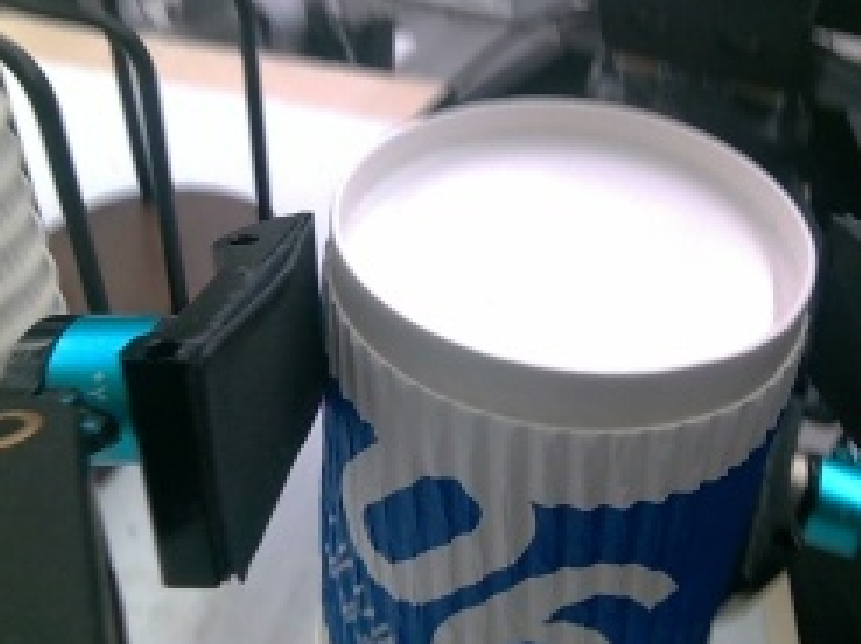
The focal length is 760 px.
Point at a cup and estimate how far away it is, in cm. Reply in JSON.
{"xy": [568, 253], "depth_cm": 8.9}
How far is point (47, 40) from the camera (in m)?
0.554
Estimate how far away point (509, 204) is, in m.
0.096
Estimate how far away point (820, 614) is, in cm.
34.2
